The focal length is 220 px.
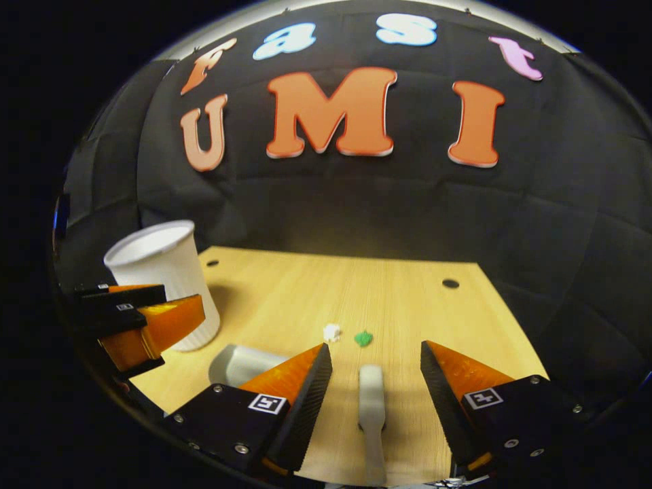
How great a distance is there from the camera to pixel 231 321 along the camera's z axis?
0.396 meters

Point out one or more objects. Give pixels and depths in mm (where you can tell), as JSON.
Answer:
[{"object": "white broom", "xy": [372, 400]}, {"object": "white scrap", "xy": [331, 333]}, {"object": "green scrap", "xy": [363, 337], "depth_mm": 339}, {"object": "cup", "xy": [189, 276], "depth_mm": 306}, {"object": "dustpan", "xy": [241, 363], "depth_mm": 271}]

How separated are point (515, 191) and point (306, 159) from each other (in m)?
0.481

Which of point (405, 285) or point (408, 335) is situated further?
point (405, 285)

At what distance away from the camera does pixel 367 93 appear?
33.0 cm

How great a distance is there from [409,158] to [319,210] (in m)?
0.240

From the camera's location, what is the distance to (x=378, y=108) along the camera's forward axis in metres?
0.341

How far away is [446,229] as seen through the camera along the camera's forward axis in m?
0.439

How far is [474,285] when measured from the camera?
1.415 feet

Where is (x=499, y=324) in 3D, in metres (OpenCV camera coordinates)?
(0.346, 0.191, 0.309)

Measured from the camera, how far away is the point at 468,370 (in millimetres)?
77

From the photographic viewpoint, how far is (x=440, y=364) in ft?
0.297

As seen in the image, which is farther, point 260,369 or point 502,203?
point 502,203

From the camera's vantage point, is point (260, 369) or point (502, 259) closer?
point (260, 369)

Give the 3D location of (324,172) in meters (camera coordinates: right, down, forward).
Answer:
(-0.008, -0.174, 0.445)

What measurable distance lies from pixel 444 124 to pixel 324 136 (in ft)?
0.813

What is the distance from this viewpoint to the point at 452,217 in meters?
0.419

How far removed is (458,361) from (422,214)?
1.329 feet
